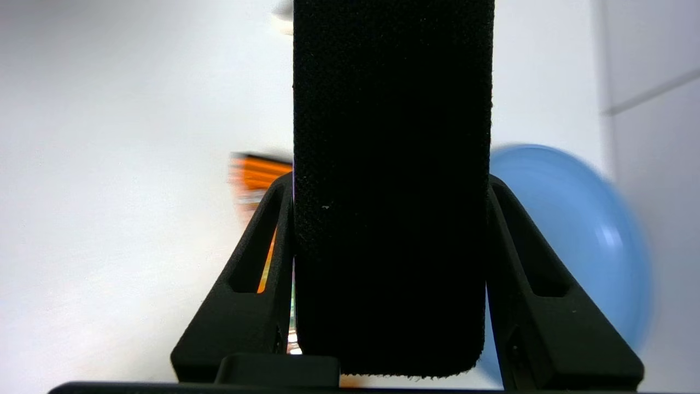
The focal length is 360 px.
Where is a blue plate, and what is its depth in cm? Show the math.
Pixel: (574, 235)
Endpoints: (524, 145), (649, 302)
Size in the image = sqrt((649 - 524)^2 + (302 - 145)^2) = 201 px
Physical size ≈ 17.7 cm
Distance from the camera = focal length * physical size / size in the image = 360 * 17.7 / 201 = 31.7 cm
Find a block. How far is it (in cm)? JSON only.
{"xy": [391, 163], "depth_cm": 9.0}
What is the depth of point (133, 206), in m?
0.239
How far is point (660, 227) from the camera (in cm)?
30.2
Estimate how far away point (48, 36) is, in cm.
24.5
